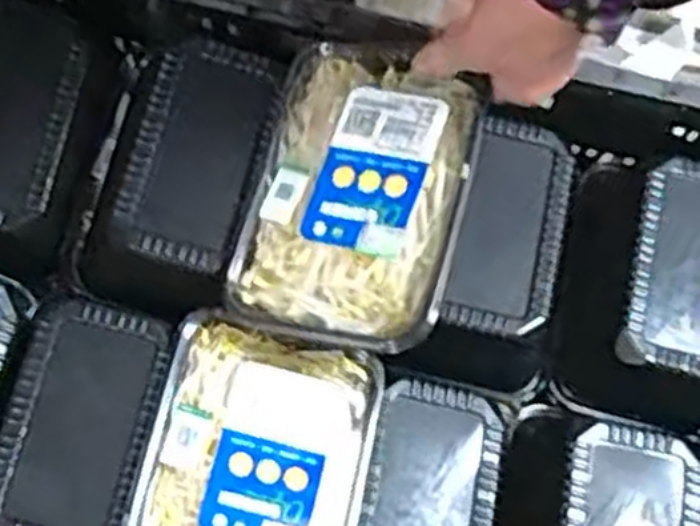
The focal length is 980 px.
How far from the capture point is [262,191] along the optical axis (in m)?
0.57

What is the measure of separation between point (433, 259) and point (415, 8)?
23.75 inches

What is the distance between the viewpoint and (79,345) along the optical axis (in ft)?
1.80

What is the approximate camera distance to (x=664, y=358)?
0.60m

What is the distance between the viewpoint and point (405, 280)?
1.762ft

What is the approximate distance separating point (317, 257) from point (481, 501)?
0.17 m

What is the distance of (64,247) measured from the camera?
621 millimetres

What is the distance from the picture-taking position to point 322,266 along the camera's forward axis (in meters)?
0.55

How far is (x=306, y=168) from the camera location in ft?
1.86

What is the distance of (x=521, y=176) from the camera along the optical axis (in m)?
0.64

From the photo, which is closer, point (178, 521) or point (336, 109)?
point (178, 521)

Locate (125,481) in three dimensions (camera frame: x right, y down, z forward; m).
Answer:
(-0.123, 0.120, 0.520)

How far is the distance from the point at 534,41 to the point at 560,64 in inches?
0.86

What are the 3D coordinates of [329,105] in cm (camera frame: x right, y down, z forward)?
(-1.3, -9.1, 58.4)

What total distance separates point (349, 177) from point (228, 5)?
149mm

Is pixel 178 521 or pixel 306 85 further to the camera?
pixel 306 85

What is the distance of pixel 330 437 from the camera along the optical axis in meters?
0.55

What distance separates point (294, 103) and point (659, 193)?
0.23 m

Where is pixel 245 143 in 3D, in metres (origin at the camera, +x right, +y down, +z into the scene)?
(-0.063, -0.070, 0.586)

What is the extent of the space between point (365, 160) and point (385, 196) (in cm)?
2.8
